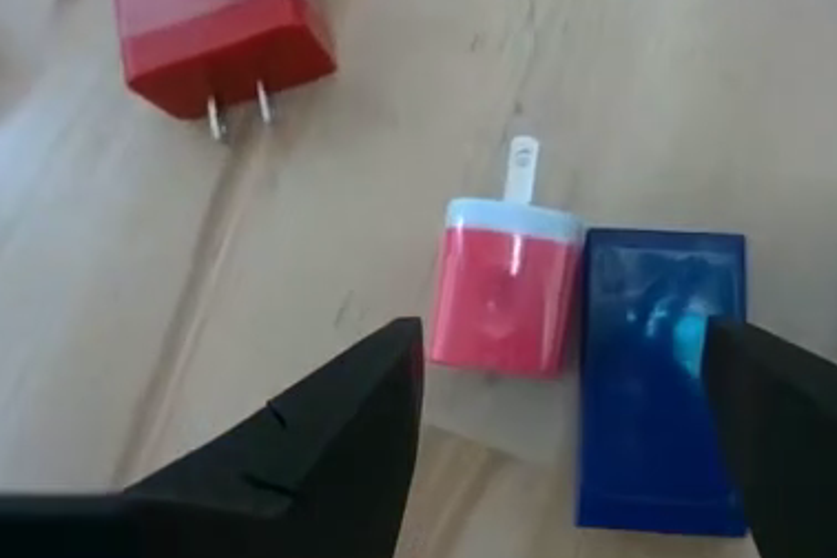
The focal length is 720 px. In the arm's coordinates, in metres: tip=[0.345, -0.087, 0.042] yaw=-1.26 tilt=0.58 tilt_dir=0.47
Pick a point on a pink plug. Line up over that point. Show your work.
Pink plug: at (508, 286)
Spot straight below the gripper: (572, 351)
Error right in the image ≈ -0.012 m
Error up in the image ≈ 0.012 m
Image right, in the arm's axes = (cos(yaw), sin(yaw)) = (cos(-1.26), sin(-1.26)) = (0.306, -0.952)
Image up, in the arm's axes = (-sin(yaw), cos(yaw)) = (0.952, 0.306)
Move = error right × image right + error up × image up = -0.012 × (0.306, -0.952) + 0.012 × (0.952, 0.306) = (0.008, 0.015) m
Goal = tip + move = (0.345, -0.087) + (0.008, 0.015) = (0.353, -0.072) m
Length of the move = √(0.008² + 0.015²) = 0.017 m
Lined up before moving (within 0.02 m)? 0.017 < 0.02, so yes
